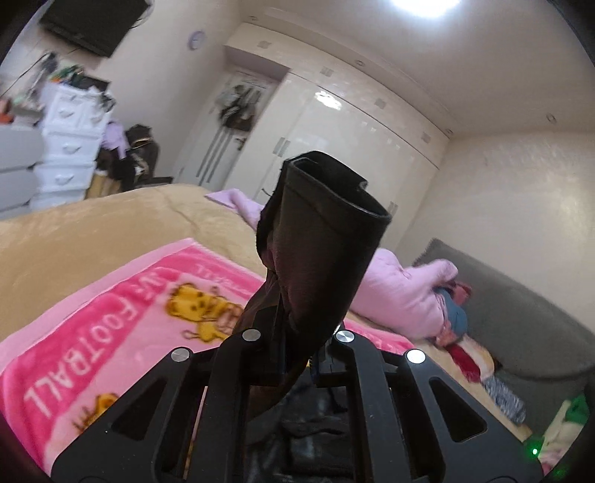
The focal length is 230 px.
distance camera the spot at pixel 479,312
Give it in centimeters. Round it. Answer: 117
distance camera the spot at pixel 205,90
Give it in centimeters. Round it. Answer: 252
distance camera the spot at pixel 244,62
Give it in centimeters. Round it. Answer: 248
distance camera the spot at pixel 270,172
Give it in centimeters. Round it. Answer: 259
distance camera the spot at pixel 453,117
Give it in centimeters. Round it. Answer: 219
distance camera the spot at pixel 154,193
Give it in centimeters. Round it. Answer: 98
